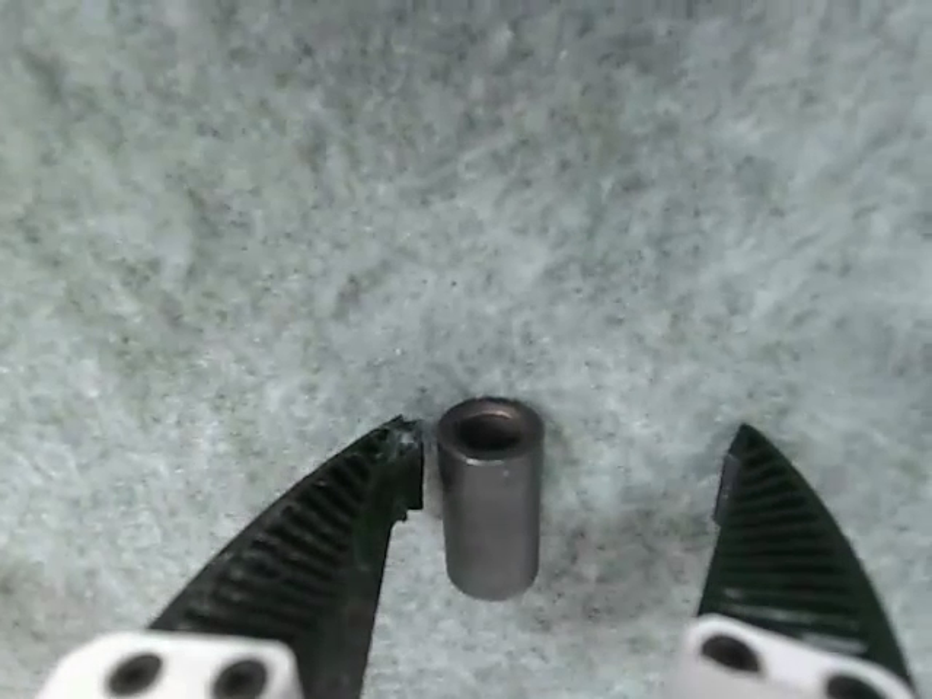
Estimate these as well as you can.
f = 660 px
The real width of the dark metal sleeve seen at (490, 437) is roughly 0.017 m.
